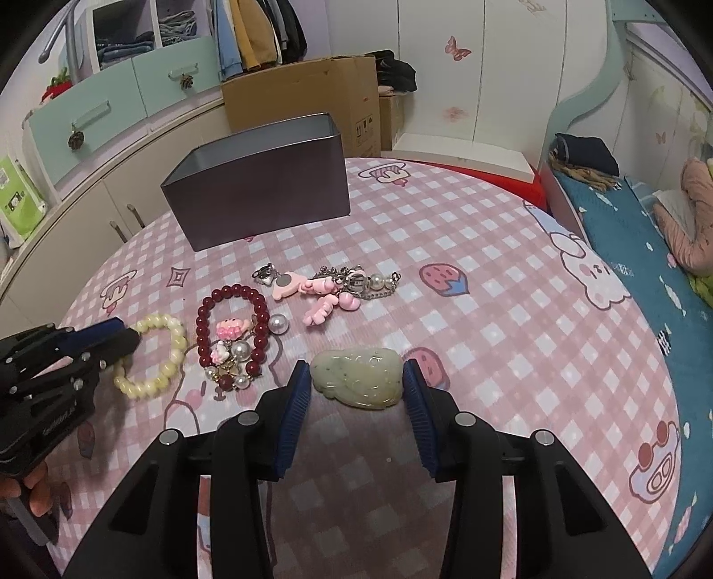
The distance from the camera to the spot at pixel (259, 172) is 0.174 m.
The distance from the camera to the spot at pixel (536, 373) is 0.119 m.
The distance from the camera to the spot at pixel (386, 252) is 0.185 m.
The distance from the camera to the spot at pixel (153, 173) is 0.568 m.
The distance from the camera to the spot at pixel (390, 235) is 0.196 m.
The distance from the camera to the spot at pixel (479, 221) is 0.201 m.
